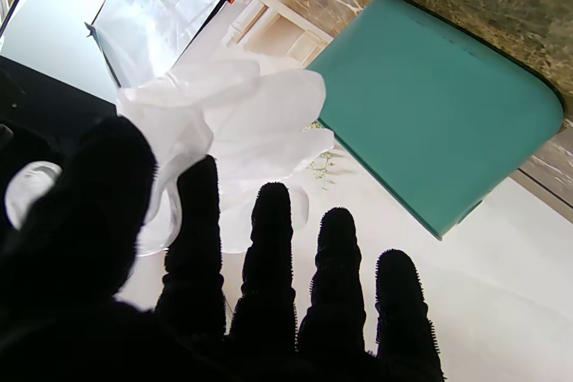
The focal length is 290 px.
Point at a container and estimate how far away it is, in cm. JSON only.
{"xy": [435, 117], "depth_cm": 26.6}
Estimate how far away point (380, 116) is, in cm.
29.0
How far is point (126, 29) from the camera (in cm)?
254.1
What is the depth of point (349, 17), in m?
0.471
